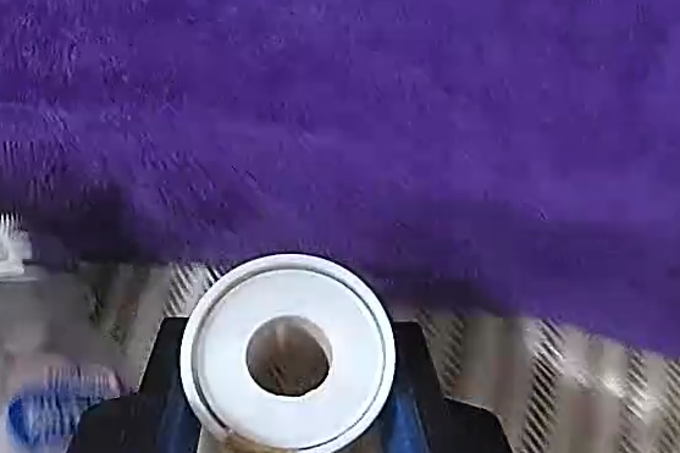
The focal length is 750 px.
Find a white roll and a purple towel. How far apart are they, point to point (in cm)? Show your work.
White roll: at (286, 348), depth ≈ 10.3 cm
Purple towel: at (191, 12), depth ≈ 17.4 cm
Offset in the image plane ≈ 6.5 cm
Depth offset = 17.4 - 10.3 = 7.1 cm
Total distance = √(offset in the image plane² + depth offset²) = √(6.5² + 7.1²) = 9.6 cm
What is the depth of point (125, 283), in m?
0.15
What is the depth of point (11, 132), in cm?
12.3
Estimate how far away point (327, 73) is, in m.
0.16
